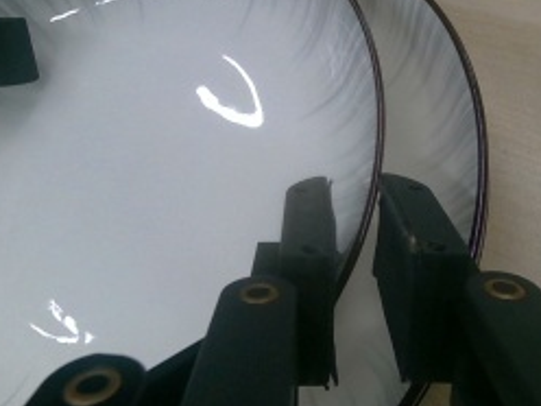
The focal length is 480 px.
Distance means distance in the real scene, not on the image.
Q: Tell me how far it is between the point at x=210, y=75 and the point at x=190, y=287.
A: They're about 0.077 m apart.
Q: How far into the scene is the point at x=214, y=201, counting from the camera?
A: Roughly 0.168 m.
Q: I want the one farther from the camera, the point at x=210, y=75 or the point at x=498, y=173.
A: Looks like the point at x=210, y=75.
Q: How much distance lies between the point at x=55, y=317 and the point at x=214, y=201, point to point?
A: They're about 0.077 m apart.
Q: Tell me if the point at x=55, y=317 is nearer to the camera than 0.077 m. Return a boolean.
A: false
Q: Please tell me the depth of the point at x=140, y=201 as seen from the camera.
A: I'd estimate 0.184 m.
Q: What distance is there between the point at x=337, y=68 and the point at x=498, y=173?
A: Straight line: 0.058 m.
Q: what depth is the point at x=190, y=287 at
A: Maybe 0.166 m.
